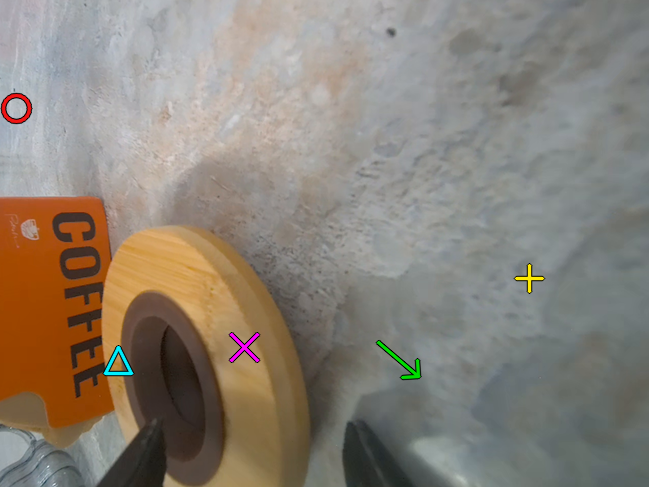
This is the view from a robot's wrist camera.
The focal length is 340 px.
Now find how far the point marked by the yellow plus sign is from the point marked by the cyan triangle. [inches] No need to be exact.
5
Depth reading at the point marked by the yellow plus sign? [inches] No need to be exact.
3
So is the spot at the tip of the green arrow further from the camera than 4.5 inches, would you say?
No.
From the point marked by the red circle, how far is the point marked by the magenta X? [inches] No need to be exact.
13
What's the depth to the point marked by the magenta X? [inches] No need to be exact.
3
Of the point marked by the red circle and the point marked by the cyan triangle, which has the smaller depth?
point marked by the cyan triangle
